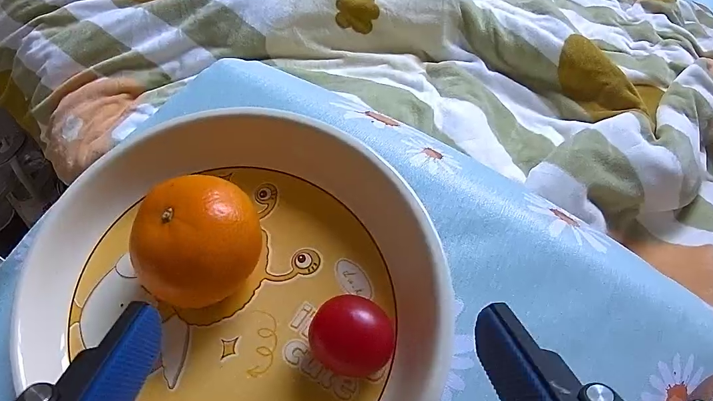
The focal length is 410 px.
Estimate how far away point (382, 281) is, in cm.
17.7
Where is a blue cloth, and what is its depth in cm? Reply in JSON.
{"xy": [546, 247], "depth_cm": 18.4}
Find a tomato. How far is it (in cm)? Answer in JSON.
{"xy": [352, 337], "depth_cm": 14.3}
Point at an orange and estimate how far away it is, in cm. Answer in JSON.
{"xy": [197, 240], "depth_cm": 15.0}
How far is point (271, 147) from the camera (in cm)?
20.7
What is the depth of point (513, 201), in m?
0.20
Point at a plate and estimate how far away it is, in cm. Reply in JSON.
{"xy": [438, 273], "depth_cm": 14.8}
